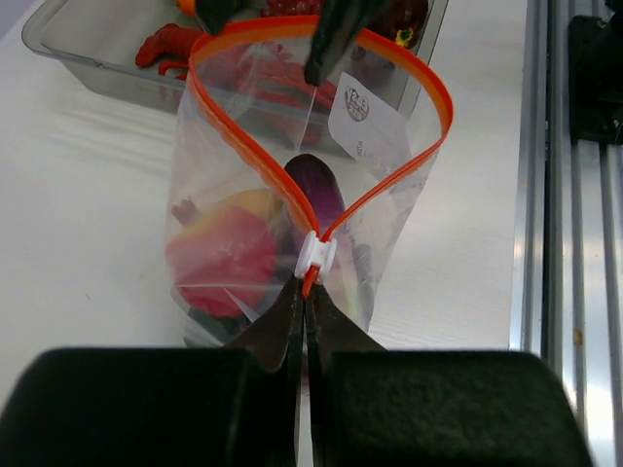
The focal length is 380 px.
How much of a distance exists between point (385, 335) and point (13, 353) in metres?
0.340

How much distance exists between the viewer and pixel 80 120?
45.9 centimetres

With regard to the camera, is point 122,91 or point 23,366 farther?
point 122,91

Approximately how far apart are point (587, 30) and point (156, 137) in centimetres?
55.3

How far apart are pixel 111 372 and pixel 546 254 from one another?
16.50 inches

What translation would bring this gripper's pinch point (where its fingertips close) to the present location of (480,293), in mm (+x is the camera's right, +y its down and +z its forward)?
(157, 33, 202)

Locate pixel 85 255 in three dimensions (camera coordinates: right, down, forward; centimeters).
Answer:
(-23.2, 1.9, 38.3)

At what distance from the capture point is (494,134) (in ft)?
1.399

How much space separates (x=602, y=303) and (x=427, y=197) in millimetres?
184

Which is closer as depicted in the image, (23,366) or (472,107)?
(23,366)

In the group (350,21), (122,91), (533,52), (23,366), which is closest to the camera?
(350,21)

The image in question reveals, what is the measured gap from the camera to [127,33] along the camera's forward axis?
1.663 feet

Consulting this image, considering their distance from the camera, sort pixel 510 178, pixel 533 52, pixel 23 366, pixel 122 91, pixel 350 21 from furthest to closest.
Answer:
pixel 533 52 > pixel 122 91 > pixel 510 178 > pixel 23 366 > pixel 350 21

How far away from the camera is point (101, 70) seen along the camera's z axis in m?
0.370

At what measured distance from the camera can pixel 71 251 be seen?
1.264 ft

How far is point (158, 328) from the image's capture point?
34.9 centimetres

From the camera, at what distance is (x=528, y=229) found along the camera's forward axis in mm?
380

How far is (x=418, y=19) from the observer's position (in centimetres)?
42.4

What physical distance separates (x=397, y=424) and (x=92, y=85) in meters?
0.530

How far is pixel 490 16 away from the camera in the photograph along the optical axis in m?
0.509

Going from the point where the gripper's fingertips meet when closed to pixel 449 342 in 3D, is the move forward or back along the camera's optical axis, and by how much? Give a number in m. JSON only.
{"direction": "forward", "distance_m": 0.184}

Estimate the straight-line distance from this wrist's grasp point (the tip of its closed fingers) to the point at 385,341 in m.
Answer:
0.212

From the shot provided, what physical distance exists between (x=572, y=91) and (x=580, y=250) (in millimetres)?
203

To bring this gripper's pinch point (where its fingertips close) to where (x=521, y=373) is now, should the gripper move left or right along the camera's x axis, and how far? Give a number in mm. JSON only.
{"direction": "right", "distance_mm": 20}

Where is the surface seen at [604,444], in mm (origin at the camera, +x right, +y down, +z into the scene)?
(230, 163, 297)

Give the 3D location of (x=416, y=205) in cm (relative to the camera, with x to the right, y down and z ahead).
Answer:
(10.7, -3.2, 39.2)

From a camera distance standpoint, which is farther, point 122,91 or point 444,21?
point 444,21
